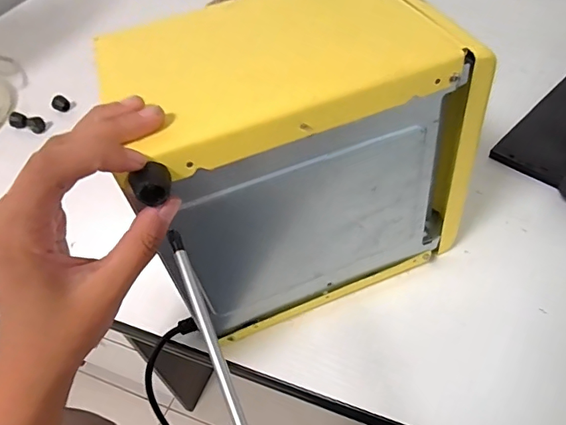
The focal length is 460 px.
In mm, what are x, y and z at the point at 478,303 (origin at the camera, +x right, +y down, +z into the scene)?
(158, 73, 361)

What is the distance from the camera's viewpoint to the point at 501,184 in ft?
1.443

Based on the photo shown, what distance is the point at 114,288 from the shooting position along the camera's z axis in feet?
0.724

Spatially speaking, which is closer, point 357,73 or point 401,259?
point 357,73

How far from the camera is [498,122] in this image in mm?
481

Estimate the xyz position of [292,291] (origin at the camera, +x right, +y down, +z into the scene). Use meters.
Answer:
(0.008, 0.059, 0.339)

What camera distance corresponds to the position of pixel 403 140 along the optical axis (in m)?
0.273

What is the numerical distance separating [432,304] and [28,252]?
291 millimetres

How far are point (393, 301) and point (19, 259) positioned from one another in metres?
0.271

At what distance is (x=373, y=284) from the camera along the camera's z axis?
37.2 centimetres

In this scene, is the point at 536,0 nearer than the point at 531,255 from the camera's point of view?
No

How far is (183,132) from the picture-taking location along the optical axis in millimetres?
230

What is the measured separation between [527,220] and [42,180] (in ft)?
1.246

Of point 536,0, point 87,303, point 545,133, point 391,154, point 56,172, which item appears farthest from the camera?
point 536,0

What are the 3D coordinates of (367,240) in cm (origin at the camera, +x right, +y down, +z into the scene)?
(6.1, 2.0, 32.7)

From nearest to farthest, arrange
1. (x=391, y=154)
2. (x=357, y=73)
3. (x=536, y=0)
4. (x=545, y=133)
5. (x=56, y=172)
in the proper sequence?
(x=56, y=172), (x=357, y=73), (x=391, y=154), (x=545, y=133), (x=536, y=0)

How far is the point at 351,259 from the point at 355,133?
0.369 feet

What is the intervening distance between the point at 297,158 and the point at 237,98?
0.150 feet

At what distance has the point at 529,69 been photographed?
54.7cm

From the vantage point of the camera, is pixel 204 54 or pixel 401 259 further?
pixel 401 259

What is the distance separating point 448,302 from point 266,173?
0.667ft

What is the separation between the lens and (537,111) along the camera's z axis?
0.480m

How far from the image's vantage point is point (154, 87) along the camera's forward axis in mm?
278
